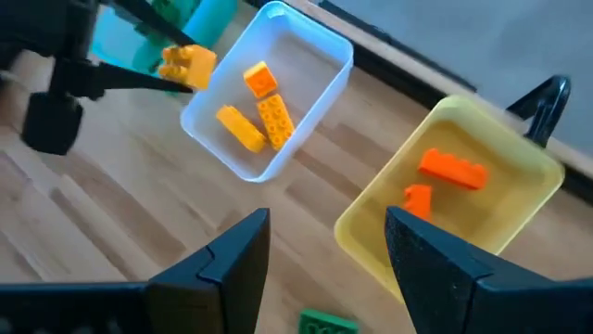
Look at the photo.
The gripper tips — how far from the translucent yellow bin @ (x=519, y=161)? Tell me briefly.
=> Close to 29.0 cm.
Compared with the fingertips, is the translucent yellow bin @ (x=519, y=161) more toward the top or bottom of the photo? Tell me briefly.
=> The translucent yellow bin @ (x=519, y=161) is nearer the top of the photo than the fingertips.
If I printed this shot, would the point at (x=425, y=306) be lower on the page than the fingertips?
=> Yes.
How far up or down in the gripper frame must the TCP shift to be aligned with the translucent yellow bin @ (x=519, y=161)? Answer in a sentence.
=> The gripper should go 4.6 cm down.
